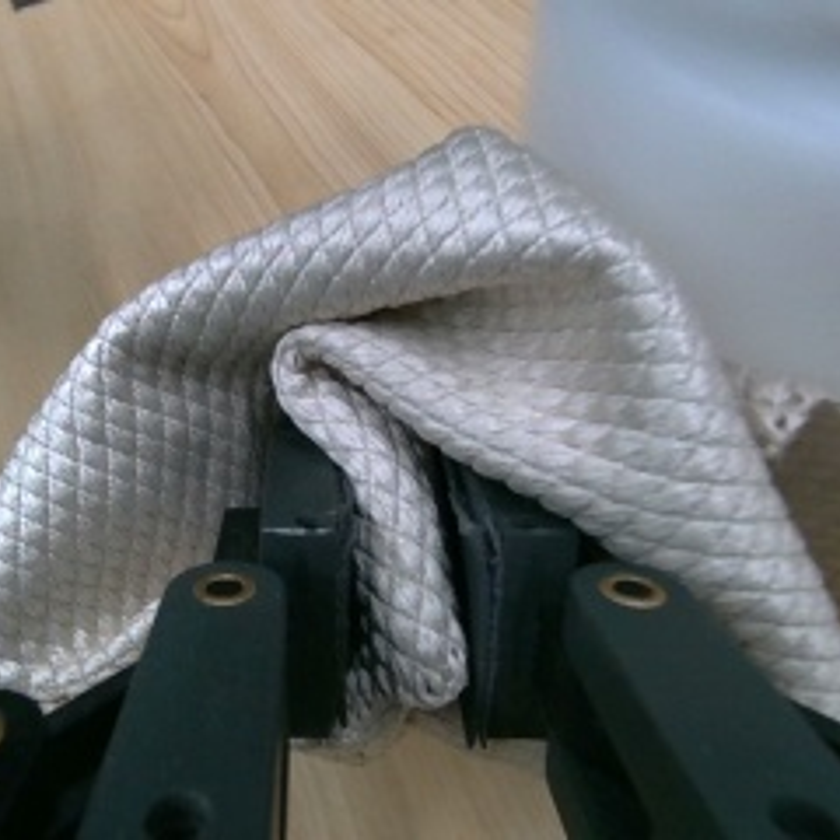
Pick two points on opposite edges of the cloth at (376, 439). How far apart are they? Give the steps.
Real size ≈ 5.8 cm
Endpoints: (369, 182), (384, 714)
Size in pixels = sqrt((384 - 369)^2 + (714 - 182)^2) = 532 px
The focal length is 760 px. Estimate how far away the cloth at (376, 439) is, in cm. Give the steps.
Depth = focal length * real size / size in pixels = 760 * 5.8 / 532 = 8.3 cm
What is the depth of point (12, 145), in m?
0.296
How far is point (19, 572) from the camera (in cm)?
9.2
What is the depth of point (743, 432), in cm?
7.4
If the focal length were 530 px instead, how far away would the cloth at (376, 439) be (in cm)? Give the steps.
Depth = focal length * real size / size in pixels = 530 * 5.8 / 532 = 5.8 cm
